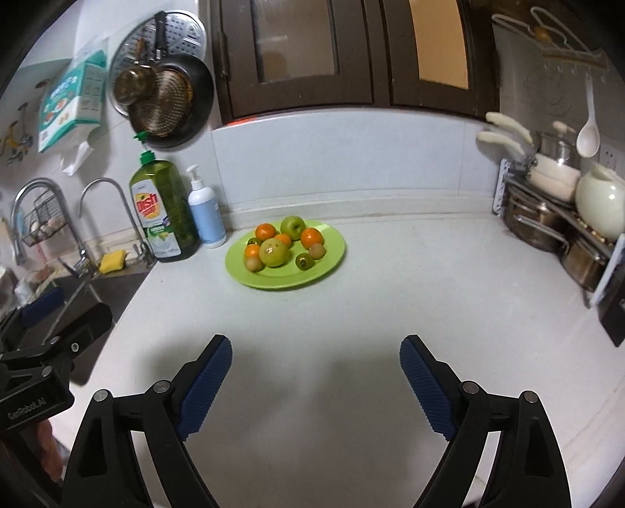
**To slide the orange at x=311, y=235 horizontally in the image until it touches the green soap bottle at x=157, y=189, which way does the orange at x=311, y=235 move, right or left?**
left

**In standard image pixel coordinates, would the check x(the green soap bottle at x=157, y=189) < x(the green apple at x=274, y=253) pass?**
yes

